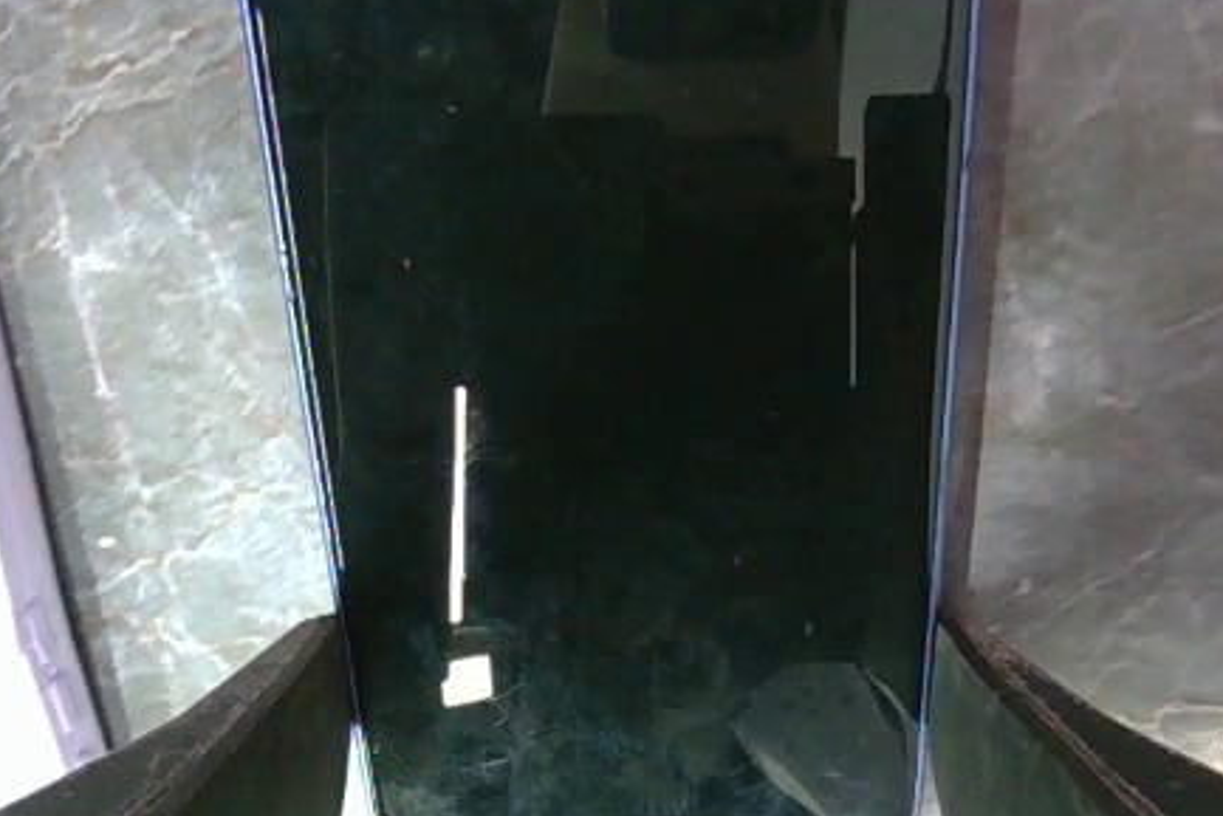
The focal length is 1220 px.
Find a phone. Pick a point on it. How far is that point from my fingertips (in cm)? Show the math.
Where the fingertips would meet: at (644, 652), depth ≈ 14.9 cm
Phone: at (603, 32), depth ≈ 12.0 cm
Ahead = object depth − fingertip depth = 12.0 − 14.9 = -2.9 cm
Right of the fingertips ≈ -0.4 cm
Down from the fingertips ≈ -6.5 cm
Distance = √(ahead² + right² + down²) = √((-2.9)² + (-0.4)² + (-6.5)²) = 7.1 cm
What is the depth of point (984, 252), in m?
0.132
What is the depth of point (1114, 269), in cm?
12.8
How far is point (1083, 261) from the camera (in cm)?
12.9
